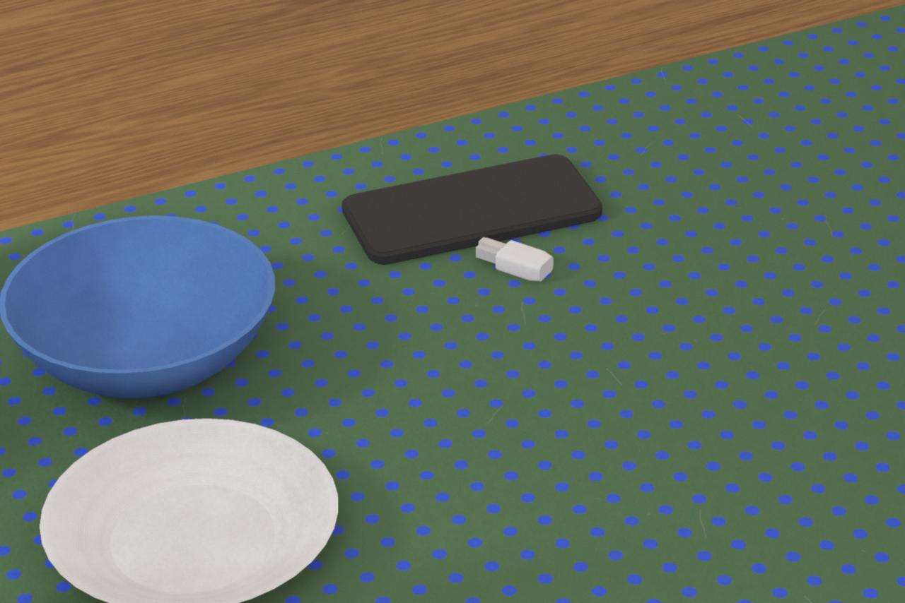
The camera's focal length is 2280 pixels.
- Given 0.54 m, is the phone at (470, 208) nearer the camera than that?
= no
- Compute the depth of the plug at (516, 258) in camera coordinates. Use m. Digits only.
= 1.27
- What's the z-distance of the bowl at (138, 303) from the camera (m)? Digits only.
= 1.25
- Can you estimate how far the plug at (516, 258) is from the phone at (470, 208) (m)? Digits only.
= 0.06
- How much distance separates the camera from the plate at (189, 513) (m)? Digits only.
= 1.11
